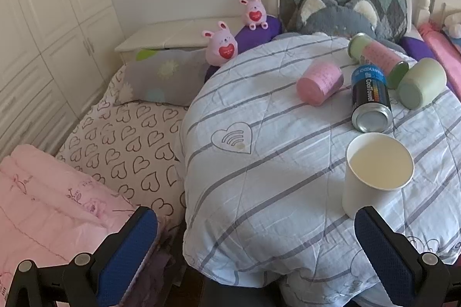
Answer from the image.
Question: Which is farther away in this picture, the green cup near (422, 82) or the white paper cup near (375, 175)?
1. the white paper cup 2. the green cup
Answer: 2

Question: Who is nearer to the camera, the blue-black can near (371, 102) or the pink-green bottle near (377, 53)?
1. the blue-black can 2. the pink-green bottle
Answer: 1

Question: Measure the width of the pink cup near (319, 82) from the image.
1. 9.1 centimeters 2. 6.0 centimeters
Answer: 2

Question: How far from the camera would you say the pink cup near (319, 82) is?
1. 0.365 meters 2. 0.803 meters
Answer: 1

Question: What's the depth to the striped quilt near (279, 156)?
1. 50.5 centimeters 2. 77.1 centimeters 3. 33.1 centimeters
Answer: 3

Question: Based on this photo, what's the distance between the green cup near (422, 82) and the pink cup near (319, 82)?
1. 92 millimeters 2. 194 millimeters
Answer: 2

